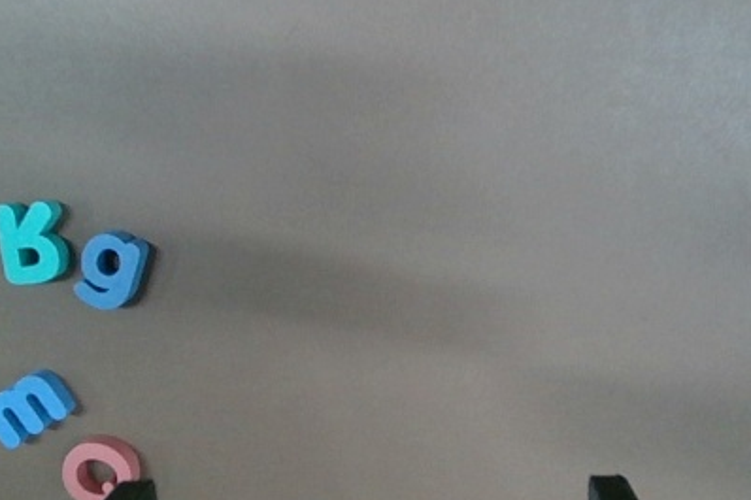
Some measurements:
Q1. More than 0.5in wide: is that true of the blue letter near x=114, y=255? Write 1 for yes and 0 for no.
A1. 1

